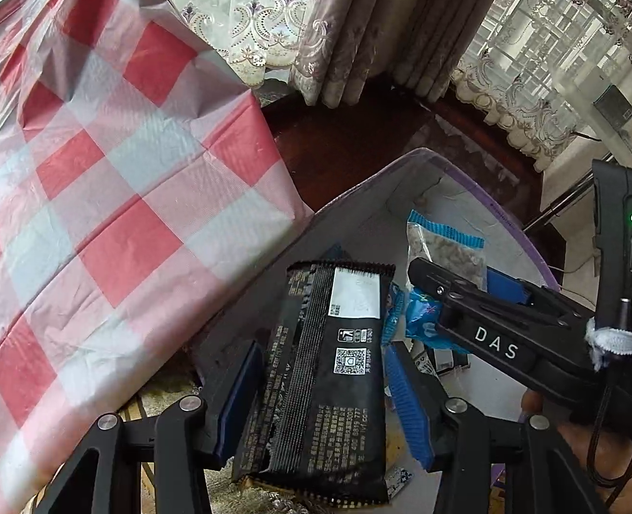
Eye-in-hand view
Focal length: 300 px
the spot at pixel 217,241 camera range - 0.165 m
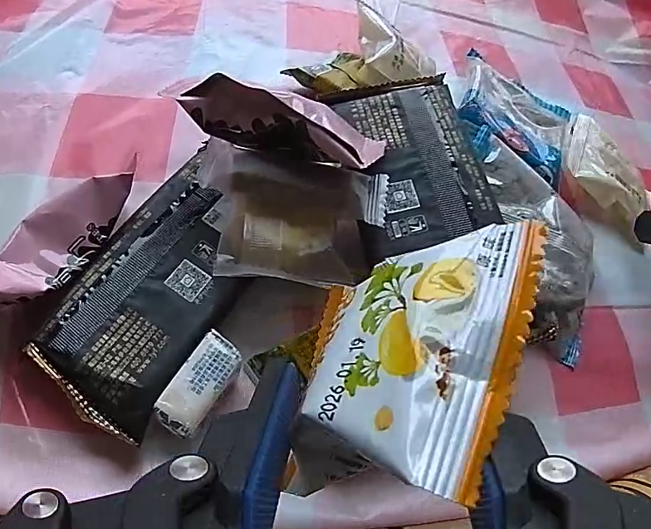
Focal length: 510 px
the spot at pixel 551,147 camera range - 0.270 m
